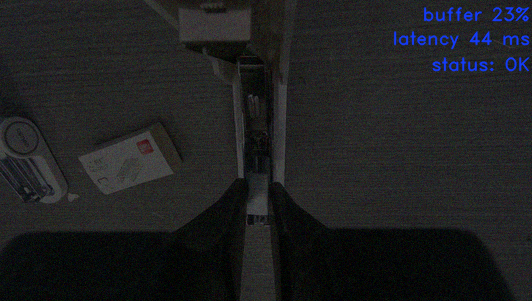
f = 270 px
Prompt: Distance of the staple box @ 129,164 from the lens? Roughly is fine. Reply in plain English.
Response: 0.17 meters or so.

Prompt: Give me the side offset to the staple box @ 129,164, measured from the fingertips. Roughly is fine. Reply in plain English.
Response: 0.08 meters to the left, more or less.

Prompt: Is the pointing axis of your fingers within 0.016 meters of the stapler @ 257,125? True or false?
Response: False.

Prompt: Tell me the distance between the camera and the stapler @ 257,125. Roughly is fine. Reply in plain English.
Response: The depth is 0.13 meters.

